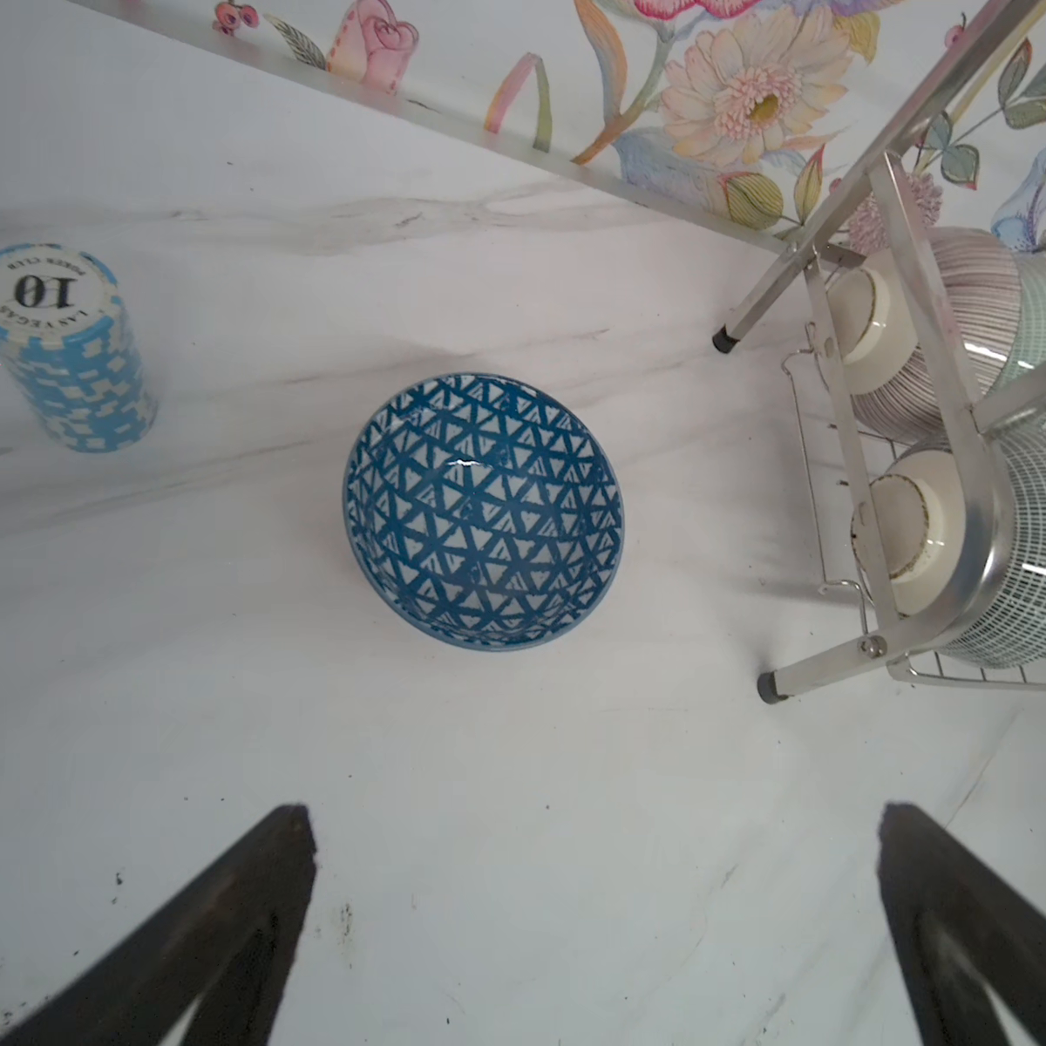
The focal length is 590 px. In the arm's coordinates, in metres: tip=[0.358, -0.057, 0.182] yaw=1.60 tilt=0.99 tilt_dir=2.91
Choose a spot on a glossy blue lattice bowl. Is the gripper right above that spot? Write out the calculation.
Glossy blue lattice bowl: at (480, 485)
Spot straight below the gripper: (434, 839)
Gap right in the image ≈ 0.003 m
Gap up in the image ≈ 0.147 m
Image right, in the arm's axes = (cos(yaw), sin(yaw)) = (cos(1.60), sin(1.60)) = (-0.029, 1.000)
Image up, in the arm's axes = (-sin(yaw), cos(yaw)) = (-1.000, -0.029)
Move = gap right × image right + gap up × image up = 0.003 × (-0.029, 1.000) + 0.147 × (-1.000, -0.029) = (-0.147, -0.001) m
Target = tip + move = (0.358, -0.057) + (-0.147, -0.001) = (0.211, -0.058) m
Length of the move = √((-0.147)² + (-0.001)²) = 0.147 m
Lined up (within 0.02 m)? 0.147 ≥ 0.02, so no
